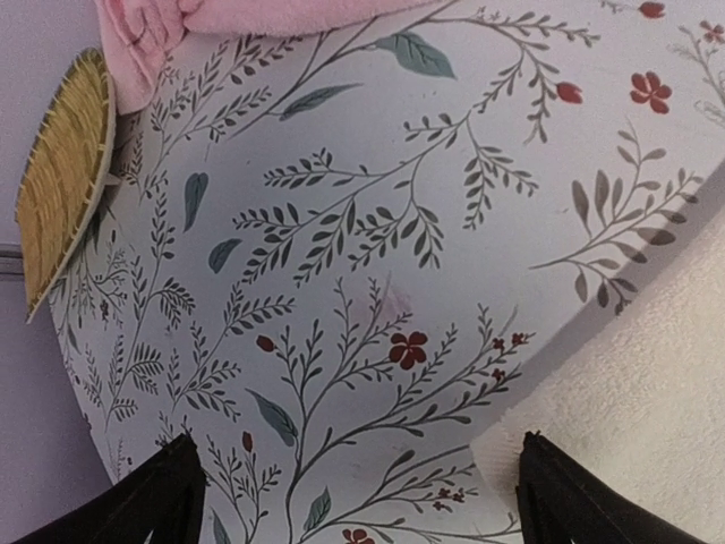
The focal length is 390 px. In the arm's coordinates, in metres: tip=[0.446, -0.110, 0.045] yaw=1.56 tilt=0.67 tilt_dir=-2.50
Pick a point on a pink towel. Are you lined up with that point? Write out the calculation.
Pink towel: at (139, 28)
Where the gripper would land, going straight down: (411, 417)
Error right in the picture ~ -0.150 m
Error up in the picture ~ 0.202 m
Picture right, in the arm's axes = (cos(yaw), sin(yaw)) = (cos(1.56), sin(1.56)) = (0.011, 1.000)
Picture up, in the arm's axes = (-sin(yaw), cos(yaw)) = (-1.000, 0.011)
Move = error right * picture right + error up * picture up = -0.150 * (0.011, 1.000) + 0.202 * (-1.000, 0.011) = (-0.204, -0.148) m
Goal = tip + move = (0.446, -0.110) + (-0.204, -0.148) = (0.242, -0.258) m
Length of the move = sqrt((-0.204)**2 + (-0.148)**2) = 0.252 m
Lined up (within 0.02 m)? 0.252 >= 0.02, so no
